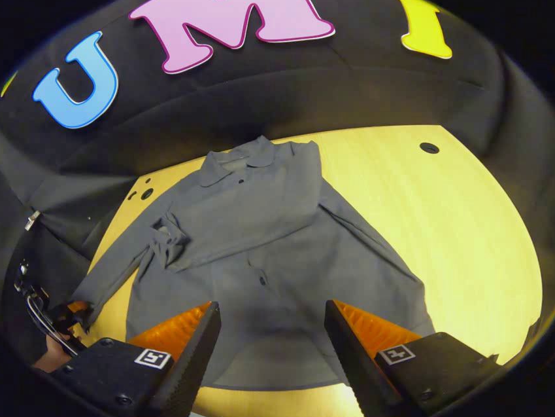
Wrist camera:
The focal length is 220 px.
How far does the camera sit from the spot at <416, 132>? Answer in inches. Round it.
roughly 19 in
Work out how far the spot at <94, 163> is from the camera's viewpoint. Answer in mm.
roughly 548 mm
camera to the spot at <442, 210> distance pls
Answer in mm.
roughly 299 mm
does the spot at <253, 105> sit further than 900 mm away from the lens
no
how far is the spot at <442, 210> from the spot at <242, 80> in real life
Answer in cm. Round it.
roughly 50 cm
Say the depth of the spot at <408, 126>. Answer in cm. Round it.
roughly 50 cm
